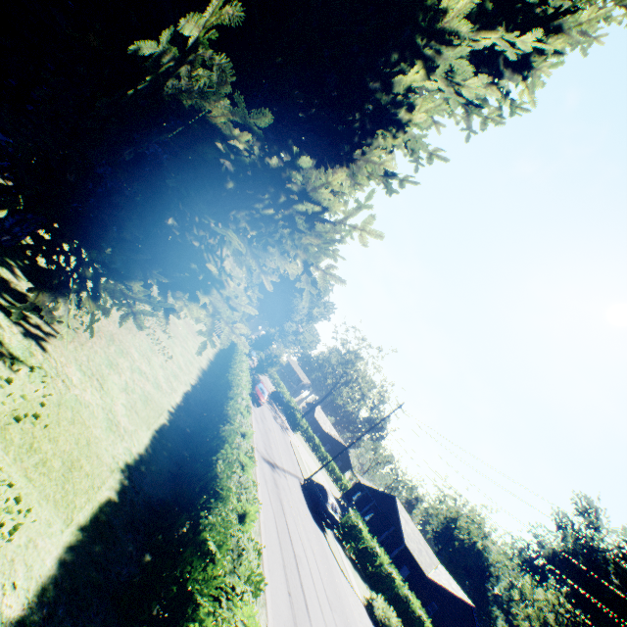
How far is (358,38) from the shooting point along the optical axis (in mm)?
6375

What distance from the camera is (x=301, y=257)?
8555 mm

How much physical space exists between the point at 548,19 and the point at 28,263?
15627 millimetres

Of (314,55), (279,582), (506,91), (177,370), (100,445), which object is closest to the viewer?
(100,445)

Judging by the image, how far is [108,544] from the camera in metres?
5.04

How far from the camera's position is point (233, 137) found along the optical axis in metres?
6.59

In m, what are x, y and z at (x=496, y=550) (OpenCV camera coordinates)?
(35.15, 45.52, 60.31)

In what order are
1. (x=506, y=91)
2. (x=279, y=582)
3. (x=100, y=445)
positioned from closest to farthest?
1. (x=100, y=445)
2. (x=279, y=582)
3. (x=506, y=91)

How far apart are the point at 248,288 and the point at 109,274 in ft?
9.57

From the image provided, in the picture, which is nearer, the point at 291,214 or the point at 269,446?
the point at 291,214

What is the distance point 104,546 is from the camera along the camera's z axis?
4.95 m

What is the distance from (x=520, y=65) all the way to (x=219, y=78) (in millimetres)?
10336

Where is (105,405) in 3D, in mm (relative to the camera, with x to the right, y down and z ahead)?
(-4882, 2148, 7352)

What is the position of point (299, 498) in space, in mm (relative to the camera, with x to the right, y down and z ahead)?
(-980, 12738, 21625)

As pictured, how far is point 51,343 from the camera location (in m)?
6.93

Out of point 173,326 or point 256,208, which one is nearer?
point 256,208

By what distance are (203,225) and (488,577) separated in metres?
76.5

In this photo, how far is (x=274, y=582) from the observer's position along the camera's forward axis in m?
9.84

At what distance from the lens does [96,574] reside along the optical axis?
4.54 metres

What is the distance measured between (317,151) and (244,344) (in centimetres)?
612

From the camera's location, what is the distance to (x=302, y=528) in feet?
56.1

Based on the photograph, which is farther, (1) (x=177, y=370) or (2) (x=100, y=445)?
(1) (x=177, y=370)

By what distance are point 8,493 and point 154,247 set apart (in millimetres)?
5957
